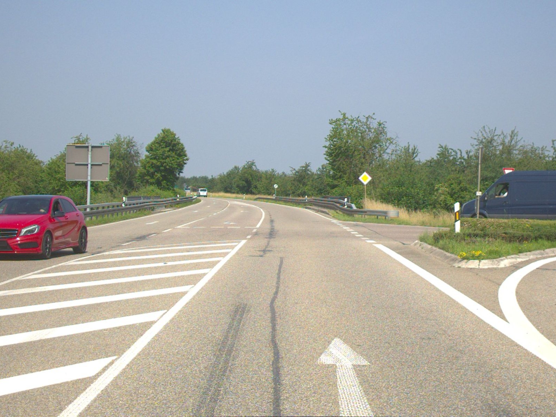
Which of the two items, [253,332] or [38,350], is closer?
[38,350]

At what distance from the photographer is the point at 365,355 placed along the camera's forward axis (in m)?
11.5

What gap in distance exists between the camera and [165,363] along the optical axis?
1073 centimetres

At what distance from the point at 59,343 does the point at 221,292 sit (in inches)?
248

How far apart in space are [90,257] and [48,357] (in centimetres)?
1647

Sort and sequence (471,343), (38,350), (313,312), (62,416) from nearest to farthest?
(62,416), (38,350), (471,343), (313,312)

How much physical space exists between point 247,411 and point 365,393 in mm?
1217

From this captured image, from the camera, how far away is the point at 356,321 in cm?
1445

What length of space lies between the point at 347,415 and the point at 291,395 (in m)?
0.84

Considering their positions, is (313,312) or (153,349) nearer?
(153,349)

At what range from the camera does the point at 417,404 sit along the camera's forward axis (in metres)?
8.83

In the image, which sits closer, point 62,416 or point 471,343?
point 62,416

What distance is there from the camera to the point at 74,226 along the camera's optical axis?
90.9ft

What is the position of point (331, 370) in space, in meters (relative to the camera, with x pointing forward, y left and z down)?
(10.45, -0.47, 1.41)

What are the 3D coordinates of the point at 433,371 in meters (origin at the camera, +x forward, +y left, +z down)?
(10.57, -1.39, 1.44)

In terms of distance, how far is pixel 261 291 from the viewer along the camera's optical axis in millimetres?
18316

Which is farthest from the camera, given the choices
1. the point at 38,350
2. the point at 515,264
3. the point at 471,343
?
the point at 515,264

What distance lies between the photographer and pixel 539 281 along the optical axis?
2144 cm

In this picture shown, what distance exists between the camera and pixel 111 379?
977 cm

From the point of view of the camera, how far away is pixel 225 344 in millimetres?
12093

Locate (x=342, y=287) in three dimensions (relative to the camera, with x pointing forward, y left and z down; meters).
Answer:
(19.33, -1.04, 1.28)

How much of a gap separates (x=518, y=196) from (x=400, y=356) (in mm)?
39629

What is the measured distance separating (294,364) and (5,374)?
102 inches
